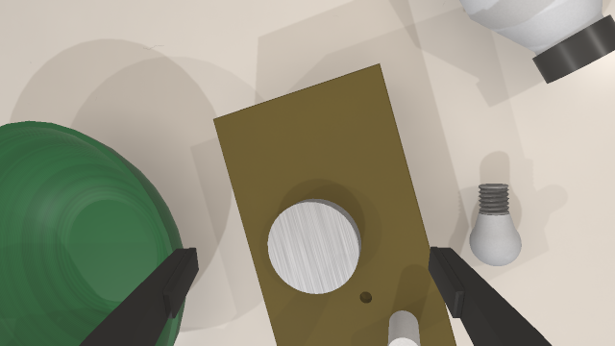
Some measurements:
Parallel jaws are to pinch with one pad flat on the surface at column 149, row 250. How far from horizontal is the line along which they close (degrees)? 90
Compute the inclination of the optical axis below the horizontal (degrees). 75
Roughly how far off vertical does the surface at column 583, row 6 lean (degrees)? 61
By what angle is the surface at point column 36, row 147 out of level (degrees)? 62
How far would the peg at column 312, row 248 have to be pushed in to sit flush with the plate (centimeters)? 1
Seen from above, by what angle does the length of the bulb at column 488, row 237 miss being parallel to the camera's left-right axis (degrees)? 86
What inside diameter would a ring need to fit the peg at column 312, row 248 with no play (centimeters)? 4
